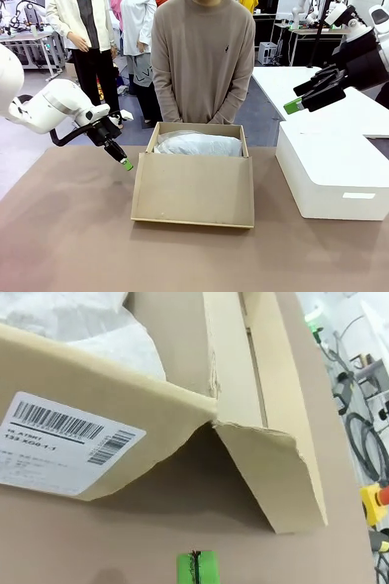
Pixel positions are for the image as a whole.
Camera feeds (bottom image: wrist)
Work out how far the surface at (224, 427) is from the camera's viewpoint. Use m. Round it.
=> 0.13 meters
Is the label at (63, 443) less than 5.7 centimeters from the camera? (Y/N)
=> N
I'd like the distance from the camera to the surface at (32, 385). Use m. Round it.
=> 0.10 meters
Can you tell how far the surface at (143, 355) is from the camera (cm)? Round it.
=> 15 centimeters
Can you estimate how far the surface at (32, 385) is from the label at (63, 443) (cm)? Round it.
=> 4 centimeters
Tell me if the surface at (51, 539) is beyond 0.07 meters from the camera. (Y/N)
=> Y
